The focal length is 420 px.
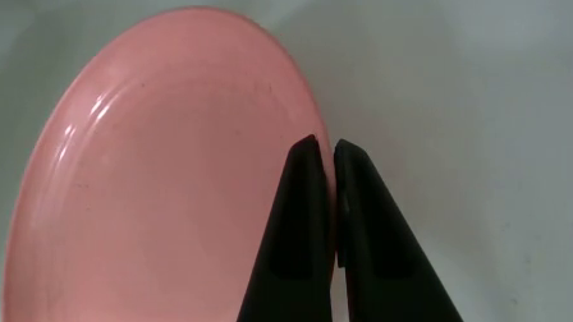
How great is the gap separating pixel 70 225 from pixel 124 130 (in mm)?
50

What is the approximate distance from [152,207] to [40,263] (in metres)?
0.063

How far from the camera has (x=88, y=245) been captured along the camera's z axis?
0.181 meters

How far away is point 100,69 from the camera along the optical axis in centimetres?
18.7

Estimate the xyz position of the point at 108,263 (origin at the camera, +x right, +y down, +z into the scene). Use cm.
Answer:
(-7.6, 4.4, 17.5)

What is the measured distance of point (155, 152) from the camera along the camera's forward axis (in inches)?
6.88

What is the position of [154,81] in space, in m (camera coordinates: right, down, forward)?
(-0.056, -0.034, 0.175)

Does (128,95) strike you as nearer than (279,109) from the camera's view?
No

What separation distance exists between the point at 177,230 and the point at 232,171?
34mm

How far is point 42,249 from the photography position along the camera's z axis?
187 millimetres

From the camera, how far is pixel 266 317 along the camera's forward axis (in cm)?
6.9

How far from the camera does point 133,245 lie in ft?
0.564

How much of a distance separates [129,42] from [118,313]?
0.370 ft

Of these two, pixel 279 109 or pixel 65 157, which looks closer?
pixel 279 109

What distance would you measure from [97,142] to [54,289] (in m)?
0.067

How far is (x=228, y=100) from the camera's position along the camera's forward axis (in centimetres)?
15.5

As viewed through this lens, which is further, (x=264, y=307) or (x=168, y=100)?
(x=168, y=100)

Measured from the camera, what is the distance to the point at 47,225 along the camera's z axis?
19.0 centimetres

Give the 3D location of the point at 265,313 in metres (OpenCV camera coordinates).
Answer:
(-0.004, 0.026, 0.070)

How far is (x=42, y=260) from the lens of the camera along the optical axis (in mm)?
185

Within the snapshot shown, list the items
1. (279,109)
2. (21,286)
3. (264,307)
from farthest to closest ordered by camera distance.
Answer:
(21,286) → (279,109) → (264,307)

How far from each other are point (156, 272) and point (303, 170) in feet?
0.303

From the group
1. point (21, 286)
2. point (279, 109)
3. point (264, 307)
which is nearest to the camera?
point (264, 307)
